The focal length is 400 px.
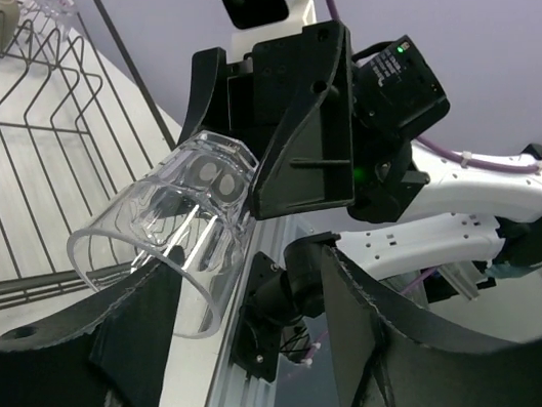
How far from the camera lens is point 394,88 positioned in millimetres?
284

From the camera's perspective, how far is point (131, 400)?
101 millimetres

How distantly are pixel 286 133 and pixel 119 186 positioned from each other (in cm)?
37.3

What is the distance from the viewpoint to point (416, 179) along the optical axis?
1.161 ft

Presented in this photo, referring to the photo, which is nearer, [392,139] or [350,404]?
[350,404]

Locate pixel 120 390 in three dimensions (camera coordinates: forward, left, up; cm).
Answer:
(9.4, 3.6, -4.5)

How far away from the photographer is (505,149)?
0.705 meters

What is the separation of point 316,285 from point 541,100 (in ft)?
1.672

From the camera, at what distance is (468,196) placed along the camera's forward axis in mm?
392

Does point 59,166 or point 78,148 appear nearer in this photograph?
point 59,166

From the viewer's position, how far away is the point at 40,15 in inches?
18.27

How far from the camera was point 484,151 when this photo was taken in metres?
0.712

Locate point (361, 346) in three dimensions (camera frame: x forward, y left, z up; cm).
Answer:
(9.3, -2.1, -3.4)

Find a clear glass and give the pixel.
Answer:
(176, 235)

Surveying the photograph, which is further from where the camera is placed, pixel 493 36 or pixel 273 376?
pixel 493 36

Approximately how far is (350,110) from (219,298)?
13.3 centimetres

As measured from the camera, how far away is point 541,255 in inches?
18.07

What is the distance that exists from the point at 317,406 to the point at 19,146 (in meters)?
0.495
